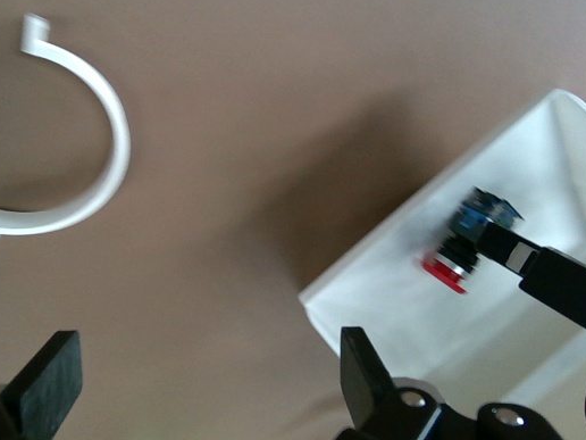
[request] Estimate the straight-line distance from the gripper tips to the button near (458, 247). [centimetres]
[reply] 25.1
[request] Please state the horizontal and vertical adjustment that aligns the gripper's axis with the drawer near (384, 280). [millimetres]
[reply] right 126, down 42
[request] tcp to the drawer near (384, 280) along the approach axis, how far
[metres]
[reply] 0.189
